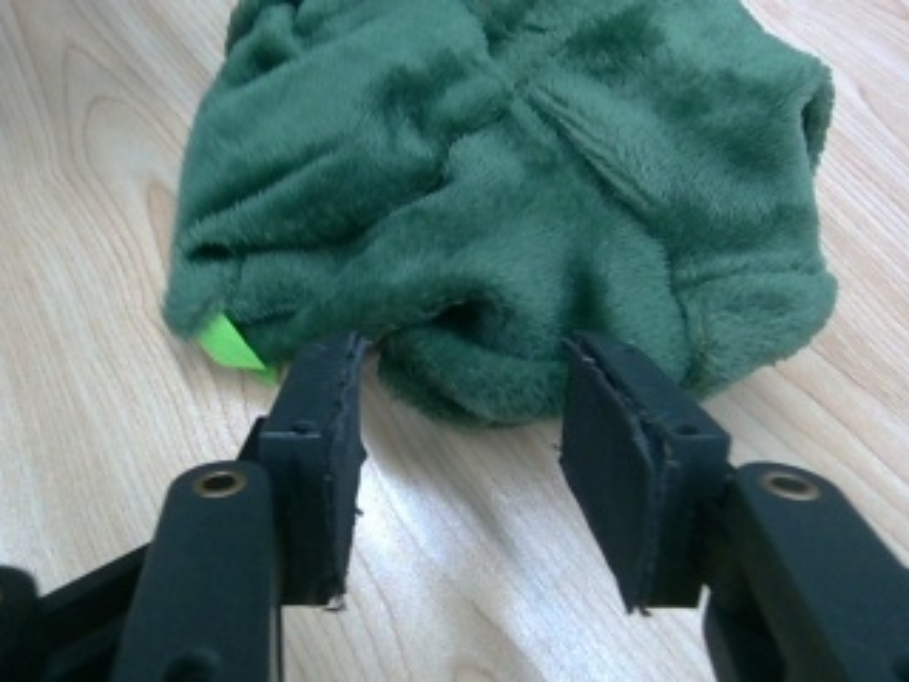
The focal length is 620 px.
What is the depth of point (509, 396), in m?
0.12
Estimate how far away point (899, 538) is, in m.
0.15
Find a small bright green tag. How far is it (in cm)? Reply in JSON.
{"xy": [222, 339], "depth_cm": 14.3}
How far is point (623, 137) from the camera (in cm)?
12.6
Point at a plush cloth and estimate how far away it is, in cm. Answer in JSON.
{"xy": [490, 177], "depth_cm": 12.8}
